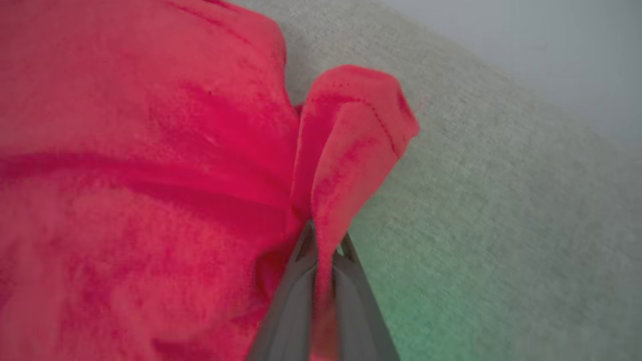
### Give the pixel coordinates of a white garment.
I don't see the white garment anywhere in the frame.

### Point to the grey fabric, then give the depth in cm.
(501, 200), 11.6 centimeters

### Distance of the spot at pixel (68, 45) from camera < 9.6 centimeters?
no

